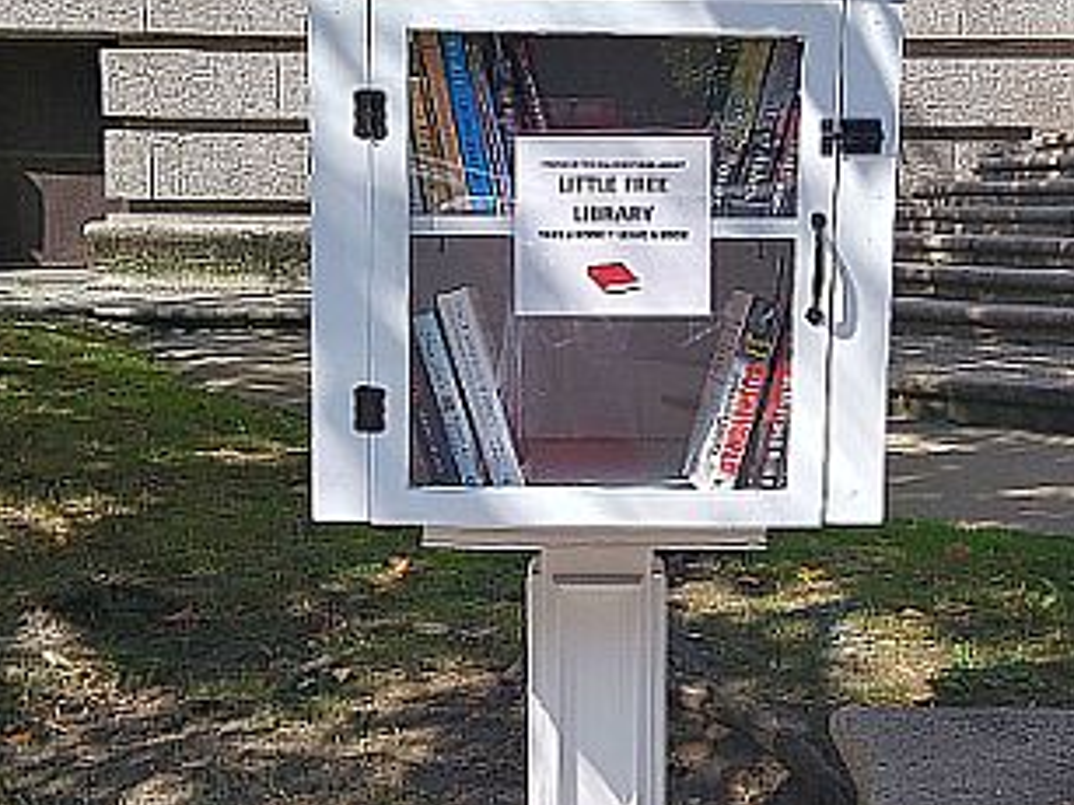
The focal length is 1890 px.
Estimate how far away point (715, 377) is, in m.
2.781
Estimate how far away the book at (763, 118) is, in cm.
273.1
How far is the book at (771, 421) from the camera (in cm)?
275.0
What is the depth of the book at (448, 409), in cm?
273.0
